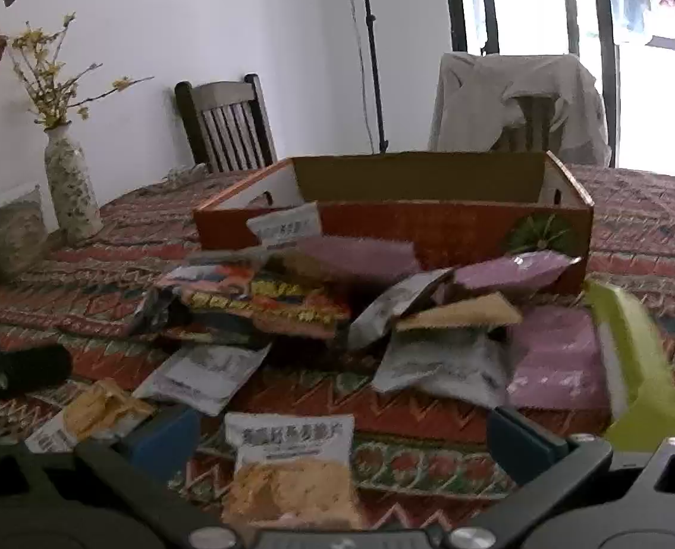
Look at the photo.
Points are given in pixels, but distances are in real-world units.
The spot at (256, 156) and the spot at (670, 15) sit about 351 centimeters from each other.
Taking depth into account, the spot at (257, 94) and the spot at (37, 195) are 91 centimeters apart.
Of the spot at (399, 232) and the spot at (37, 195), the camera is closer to the spot at (399, 232).
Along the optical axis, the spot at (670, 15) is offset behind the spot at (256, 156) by 97 centimeters.
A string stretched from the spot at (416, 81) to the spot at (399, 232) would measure 185 centimeters.
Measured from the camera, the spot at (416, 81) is 193 centimeters away.
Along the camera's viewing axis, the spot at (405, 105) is 197 centimeters out.
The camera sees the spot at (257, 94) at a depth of 132 centimeters.
